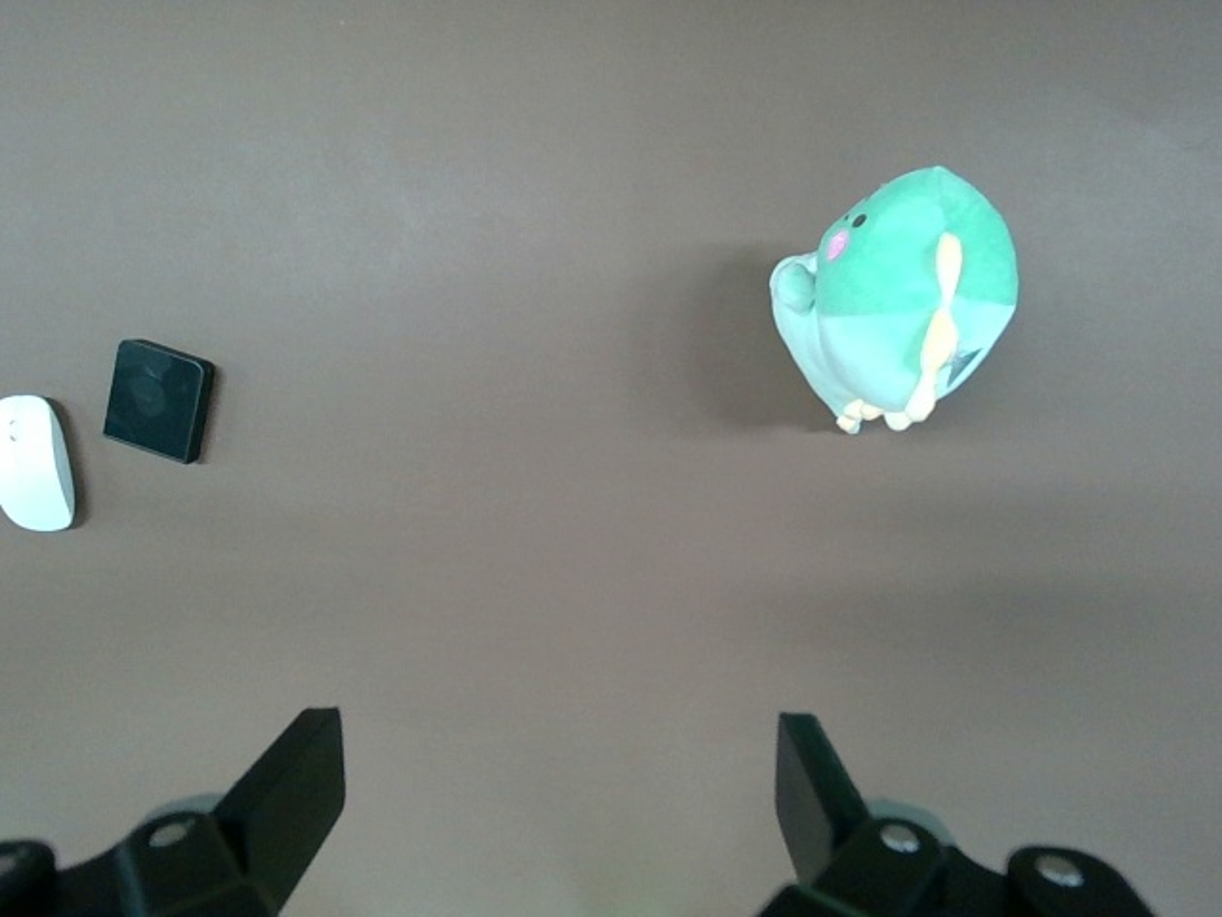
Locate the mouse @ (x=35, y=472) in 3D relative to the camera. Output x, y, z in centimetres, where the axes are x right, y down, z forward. (-47.1, 0.9, 59.4)
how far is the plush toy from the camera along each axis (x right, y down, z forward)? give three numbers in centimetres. (14.0, -7.5, 37.7)
